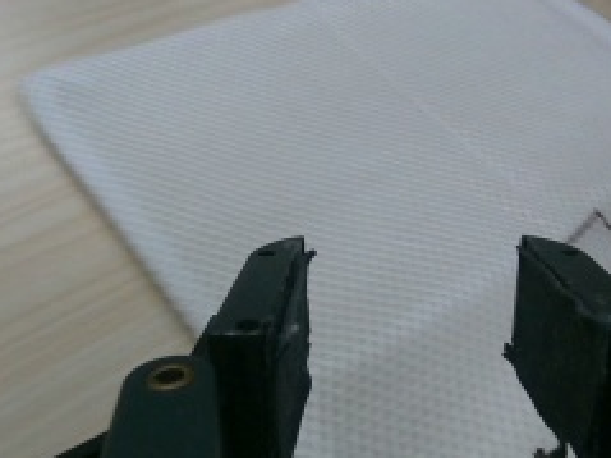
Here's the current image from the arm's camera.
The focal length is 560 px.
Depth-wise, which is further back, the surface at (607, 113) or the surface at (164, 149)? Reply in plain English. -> Measured from the camera, the farther of the surface at (607, 113) and the surface at (164, 149) is the surface at (607, 113).
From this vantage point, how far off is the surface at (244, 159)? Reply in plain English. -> The camera's distance to the surface at (244, 159) comes out to 219 mm.
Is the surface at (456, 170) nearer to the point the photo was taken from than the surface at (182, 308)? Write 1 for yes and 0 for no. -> 0
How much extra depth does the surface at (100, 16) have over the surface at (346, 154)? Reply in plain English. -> The depth of the surface at (100, 16) exceeds that of the surface at (346, 154) by 37 mm.
